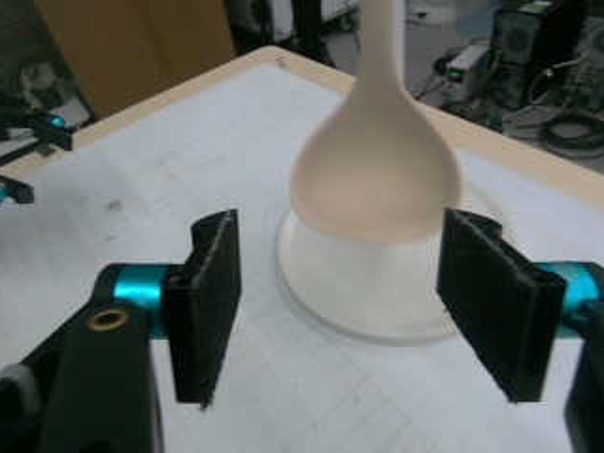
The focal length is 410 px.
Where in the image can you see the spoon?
[374, 170]

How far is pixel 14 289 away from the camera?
41.0 centimetres

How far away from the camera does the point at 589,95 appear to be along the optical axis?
1.490 metres

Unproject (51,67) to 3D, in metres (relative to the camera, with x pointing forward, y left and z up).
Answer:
(2.234, 1.381, 0.882)

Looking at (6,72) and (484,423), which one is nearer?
(484,423)

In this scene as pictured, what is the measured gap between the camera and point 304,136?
0.526 metres

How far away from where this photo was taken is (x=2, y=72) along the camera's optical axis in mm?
2188

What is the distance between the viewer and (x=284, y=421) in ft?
0.913

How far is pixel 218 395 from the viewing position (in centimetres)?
29.8

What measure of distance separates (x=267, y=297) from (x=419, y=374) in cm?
13.8

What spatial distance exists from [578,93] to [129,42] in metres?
1.832

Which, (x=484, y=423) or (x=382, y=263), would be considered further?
(x=382, y=263)

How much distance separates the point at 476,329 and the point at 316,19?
1.662m

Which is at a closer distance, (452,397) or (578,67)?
(452,397)

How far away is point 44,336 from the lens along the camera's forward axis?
0.362 m

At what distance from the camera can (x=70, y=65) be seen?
174.1 centimetres

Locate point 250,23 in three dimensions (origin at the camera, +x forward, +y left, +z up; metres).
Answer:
(2.334, 0.297, 1.162)

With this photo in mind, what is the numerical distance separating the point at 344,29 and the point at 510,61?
1.174 m
